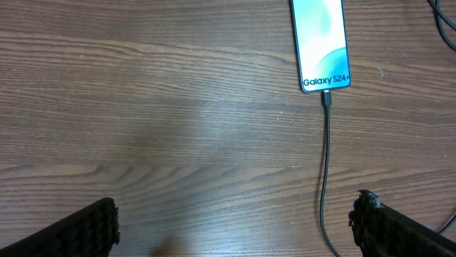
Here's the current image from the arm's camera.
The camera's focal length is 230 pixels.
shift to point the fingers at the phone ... right by 13 centimetres, up by 3 centimetres
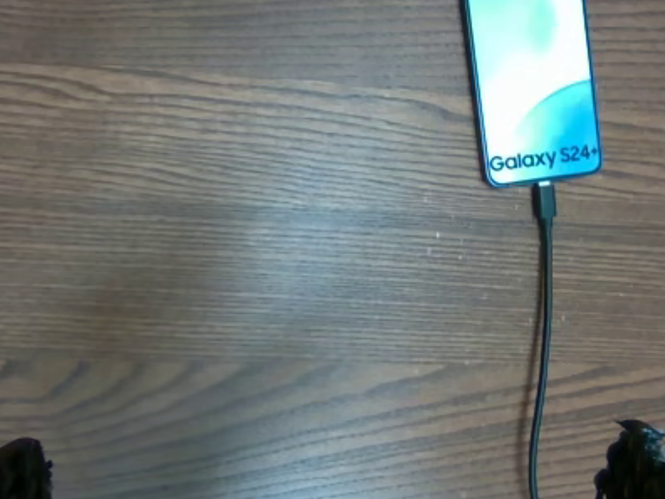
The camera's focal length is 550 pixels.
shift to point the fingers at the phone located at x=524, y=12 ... right by 13 centimetres, up by 7 centimetres
